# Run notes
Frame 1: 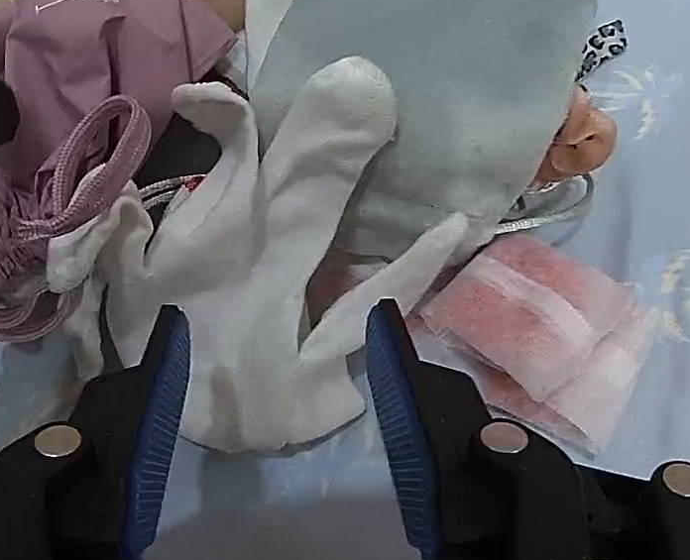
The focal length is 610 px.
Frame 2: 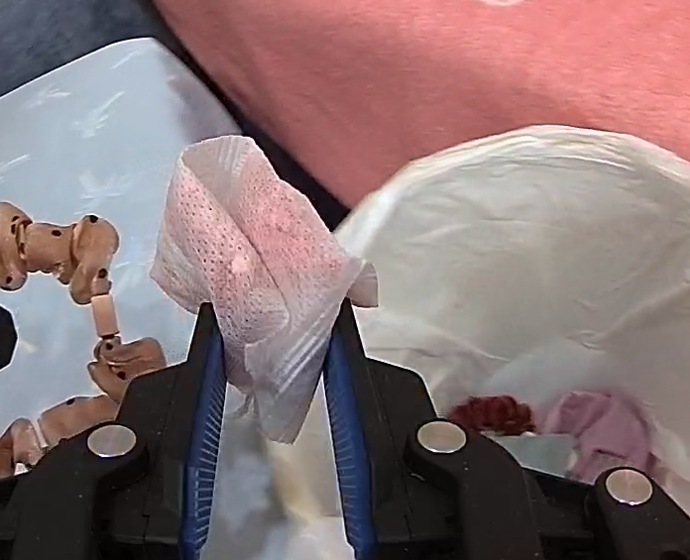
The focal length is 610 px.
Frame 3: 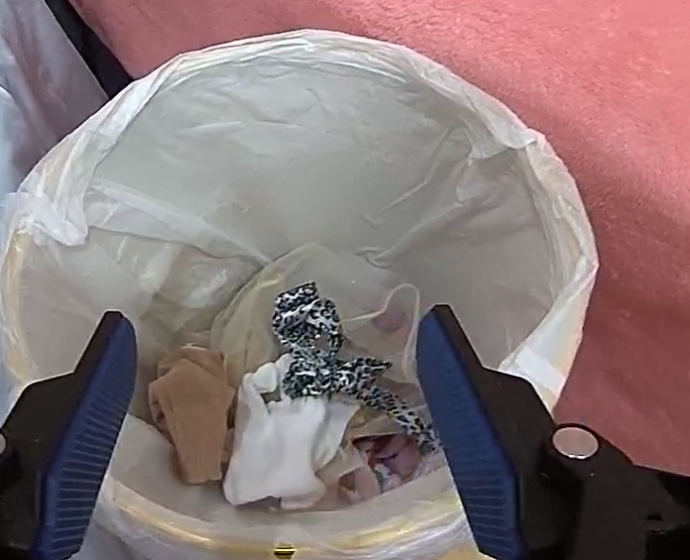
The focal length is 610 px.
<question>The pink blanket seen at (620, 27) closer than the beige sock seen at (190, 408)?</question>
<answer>yes</answer>
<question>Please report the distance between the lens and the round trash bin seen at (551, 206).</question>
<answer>10.0 inches</answer>
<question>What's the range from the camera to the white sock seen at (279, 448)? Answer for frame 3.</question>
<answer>13.6 inches</answer>
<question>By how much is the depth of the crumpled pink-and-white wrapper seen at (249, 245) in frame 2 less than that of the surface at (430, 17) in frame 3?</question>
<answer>6.4 inches</answer>
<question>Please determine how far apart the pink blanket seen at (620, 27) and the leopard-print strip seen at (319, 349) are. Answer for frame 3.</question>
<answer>10.2 inches</answer>
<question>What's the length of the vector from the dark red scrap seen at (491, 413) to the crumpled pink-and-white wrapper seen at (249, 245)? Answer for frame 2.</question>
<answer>14.5 inches</answer>
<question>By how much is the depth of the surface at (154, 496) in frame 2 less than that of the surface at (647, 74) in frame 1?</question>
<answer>5.3 inches</answer>
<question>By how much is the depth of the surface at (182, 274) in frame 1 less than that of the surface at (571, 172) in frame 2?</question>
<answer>6.5 inches</answer>
